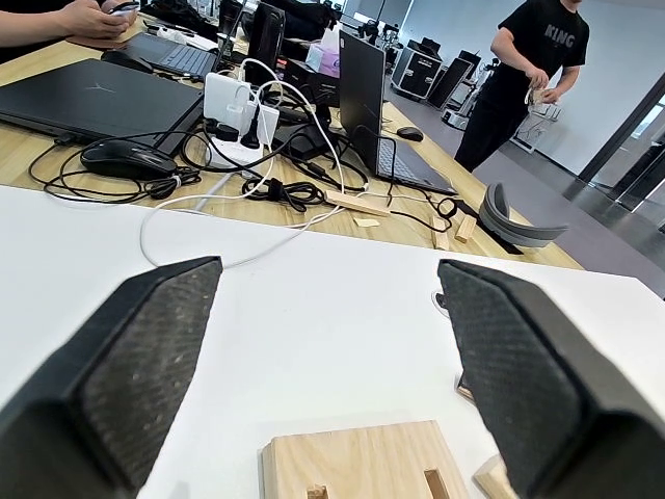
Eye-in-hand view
Estimate the true distance between the wooden desk at column 61, row 156 and the spot at pixel column 29, row 290. [metres]
0.238 m
What depth does the camera see the wooden desk at column 61, row 156 at, in metres?
0.403 m
Which of the spot at pixel column 378, row 215 or the spot at pixel column 515, row 375 is the shorter distance from the camera?
the spot at pixel column 515, row 375
I want to know how far the spot at pixel column 29, row 290 is from the camera. [metres]
0.254 m
As seen in the photo, which lies farther from the camera: the spot at pixel column 203, row 331 or the spot at pixel column 311, row 287?
the spot at pixel column 311, row 287
farther from camera: the spot at pixel column 192, row 232 or the spot at pixel column 193, row 123?
the spot at pixel column 193, row 123
